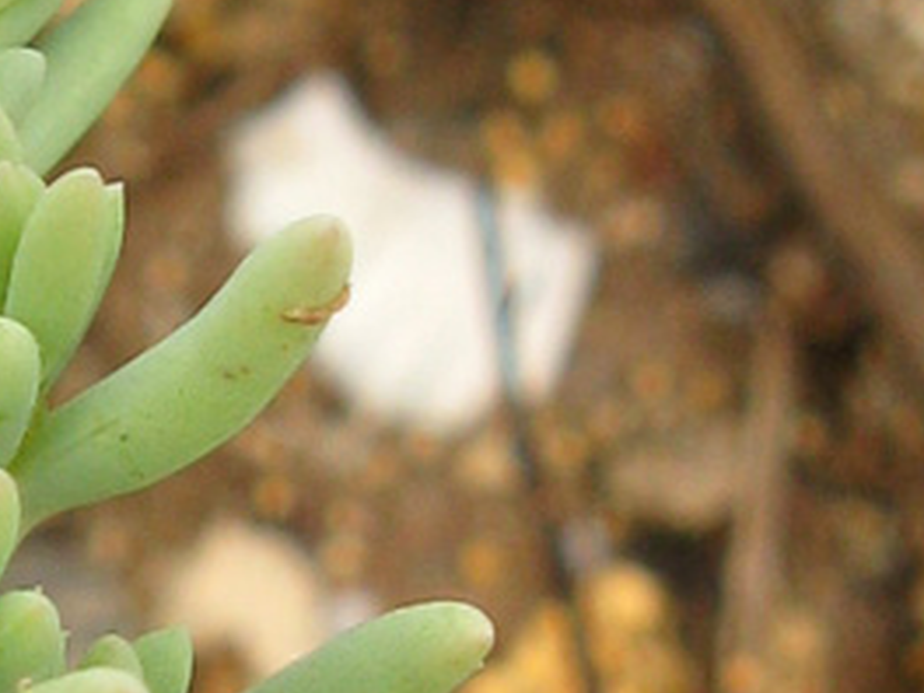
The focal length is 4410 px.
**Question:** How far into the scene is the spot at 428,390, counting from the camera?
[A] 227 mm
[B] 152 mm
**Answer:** [A] 227 mm

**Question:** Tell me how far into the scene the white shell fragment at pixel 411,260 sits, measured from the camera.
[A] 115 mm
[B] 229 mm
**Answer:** [B] 229 mm

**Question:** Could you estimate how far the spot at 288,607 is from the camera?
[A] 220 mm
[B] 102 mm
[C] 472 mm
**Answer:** [A] 220 mm

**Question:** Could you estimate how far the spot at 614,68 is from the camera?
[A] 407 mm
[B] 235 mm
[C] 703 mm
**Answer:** [B] 235 mm

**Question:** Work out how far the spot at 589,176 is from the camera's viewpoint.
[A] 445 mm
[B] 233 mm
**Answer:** [B] 233 mm

